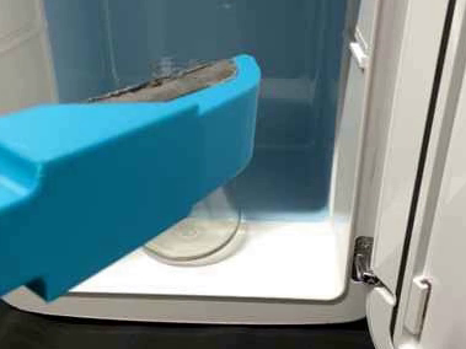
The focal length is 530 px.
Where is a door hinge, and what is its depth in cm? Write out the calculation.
Position in the image: (363, 273)
Endpoints: (366, 237), (366, 283)
Apparent size = 283 - 237 = 46 px
True size ≈ 2.7 cm
Distance = focal length * true size / apparent size = 530 * 2.7 / 46 = 31.1 cm
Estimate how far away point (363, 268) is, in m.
0.330
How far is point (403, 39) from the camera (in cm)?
26.8
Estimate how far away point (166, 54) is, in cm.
48.8
